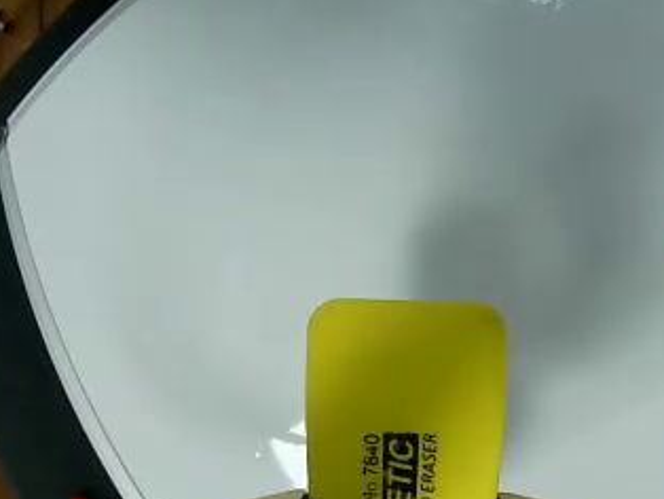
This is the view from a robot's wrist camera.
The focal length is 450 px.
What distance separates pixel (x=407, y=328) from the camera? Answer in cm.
approx. 9.8 cm

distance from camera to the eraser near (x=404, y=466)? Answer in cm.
approx. 8.9 cm

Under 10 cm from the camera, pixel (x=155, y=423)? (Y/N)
N

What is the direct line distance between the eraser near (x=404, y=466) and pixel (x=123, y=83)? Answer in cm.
approx. 26.6 cm

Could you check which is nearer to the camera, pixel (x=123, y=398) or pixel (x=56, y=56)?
pixel (x=123, y=398)

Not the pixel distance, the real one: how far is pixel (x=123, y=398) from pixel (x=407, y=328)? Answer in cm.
approx. 19.9 cm

